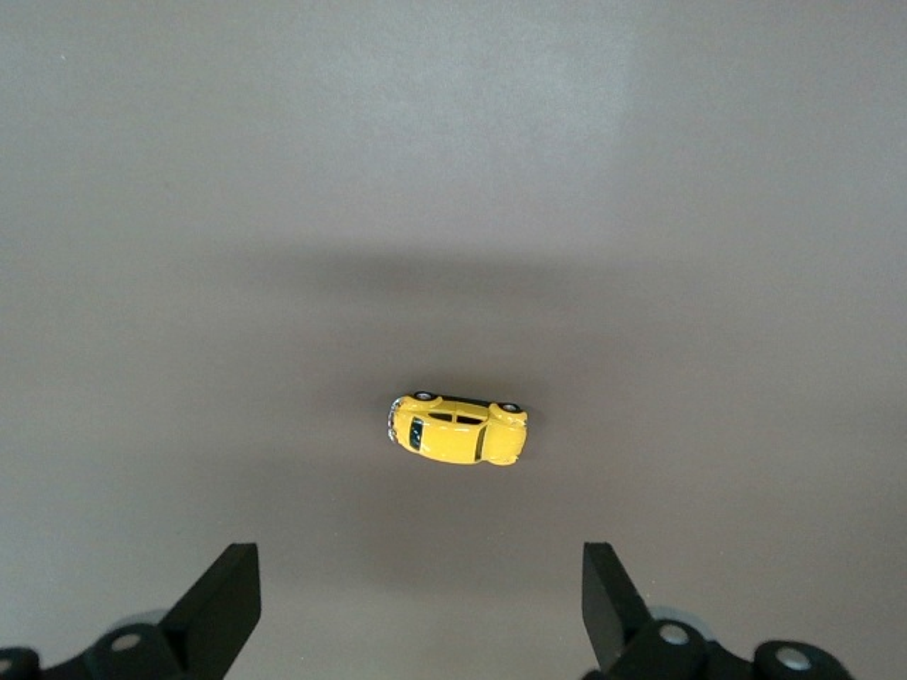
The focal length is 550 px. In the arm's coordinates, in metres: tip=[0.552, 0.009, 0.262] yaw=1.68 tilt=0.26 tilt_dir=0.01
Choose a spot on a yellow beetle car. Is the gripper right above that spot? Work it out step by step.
Yellow beetle car: at (458, 431)
Spot straight below the gripper: (452, 306)
Error right in the picture ≈ 0.004 m
Error up in the picture ≈ -0.086 m
Picture right, in the arm's axes = (cos(yaw), sin(yaw)) = (cos(1.68), sin(1.68)) = (-0.109, 0.994)
Picture up, in the arm's axes = (-sin(yaw), cos(yaw)) = (-0.994, -0.109)
Move = error right × picture right + error up × picture up = 0.004 × (-0.109, 0.994) + (-0.086) × (-0.994, -0.109) = (0.085, 0.013) m
New position = tip + move = (0.552, 0.009) + (0.085, 0.013) = (0.637, 0.022) m
Length of the move = √(0.085² + 0.013²) = 0.086 m
Lined up (within 0.02 m)? 0.086 ≥ 0.02, so no
